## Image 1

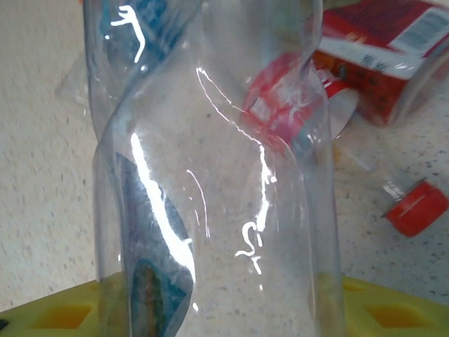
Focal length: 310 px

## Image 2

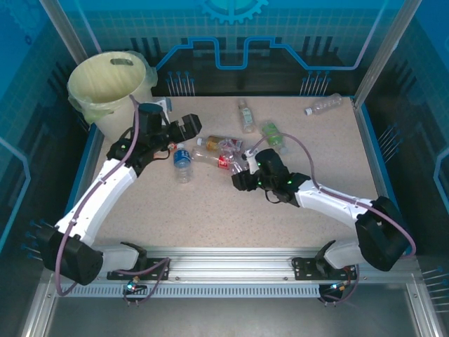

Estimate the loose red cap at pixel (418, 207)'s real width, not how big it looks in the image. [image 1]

0.02 metres

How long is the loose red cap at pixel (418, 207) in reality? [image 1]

0.03 metres

